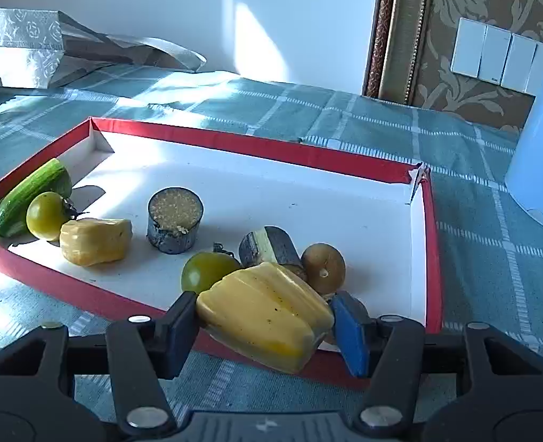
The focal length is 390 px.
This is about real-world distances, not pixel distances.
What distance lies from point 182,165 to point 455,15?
467 mm

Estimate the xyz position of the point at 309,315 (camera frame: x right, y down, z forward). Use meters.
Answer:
(0.013, 0.032, 0.133)

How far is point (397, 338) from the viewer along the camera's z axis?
0.280ft

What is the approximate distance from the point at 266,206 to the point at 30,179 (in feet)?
0.607

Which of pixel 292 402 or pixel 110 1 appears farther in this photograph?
pixel 110 1

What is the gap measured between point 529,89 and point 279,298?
601 millimetres

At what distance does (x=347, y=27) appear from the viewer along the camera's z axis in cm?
62.0

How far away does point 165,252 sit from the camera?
0.256 meters

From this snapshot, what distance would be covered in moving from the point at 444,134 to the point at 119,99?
1.363 feet

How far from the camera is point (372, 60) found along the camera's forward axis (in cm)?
56.5

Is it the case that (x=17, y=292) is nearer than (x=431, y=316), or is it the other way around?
(x=431, y=316)

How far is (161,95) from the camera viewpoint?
499 mm

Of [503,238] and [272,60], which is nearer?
[503,238]

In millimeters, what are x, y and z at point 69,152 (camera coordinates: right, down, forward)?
(-188, -62, 334)

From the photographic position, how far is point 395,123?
0.485 m

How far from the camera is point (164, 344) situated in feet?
0.313

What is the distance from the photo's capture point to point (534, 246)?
29.6 cm

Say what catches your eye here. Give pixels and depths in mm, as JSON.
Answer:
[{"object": "bench", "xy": [535, 303], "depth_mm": 243}, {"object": "red box", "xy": [431, 255], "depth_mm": 230}]
